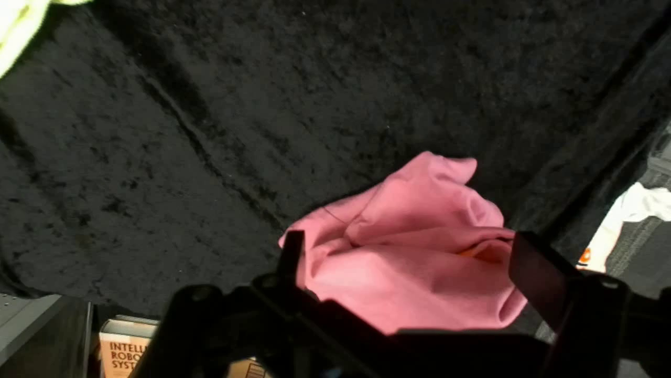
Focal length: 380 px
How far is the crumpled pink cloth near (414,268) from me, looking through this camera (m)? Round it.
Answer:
0.23 m.
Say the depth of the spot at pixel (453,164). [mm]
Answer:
273 mm.
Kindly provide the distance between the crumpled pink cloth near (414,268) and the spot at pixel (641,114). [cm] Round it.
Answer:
20 cm.
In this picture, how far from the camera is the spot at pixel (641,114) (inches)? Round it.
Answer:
11 in.
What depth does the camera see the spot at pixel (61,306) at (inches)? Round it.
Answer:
49 in.
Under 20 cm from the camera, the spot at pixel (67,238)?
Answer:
No.
